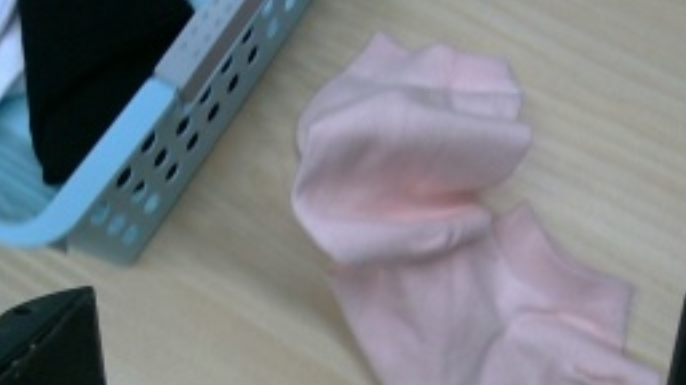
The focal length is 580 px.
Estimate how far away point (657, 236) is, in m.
0.244
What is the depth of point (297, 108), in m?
0.261
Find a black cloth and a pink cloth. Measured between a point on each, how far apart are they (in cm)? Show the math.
Black cloth: at (105, 9), depth ≈ 24.8 cm
Pink cloth: at (487, 322), depth ≈ 24.0 cm
Gap in the image plane ≈ 20.9 cm
Depth gap = 24.8 - 24.0 = 0.8 cm
Distance = √(gap in the image plane² + depth gap²) = √(20.9² + 0.8²) = 20.9 cm
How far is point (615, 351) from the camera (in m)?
0.235
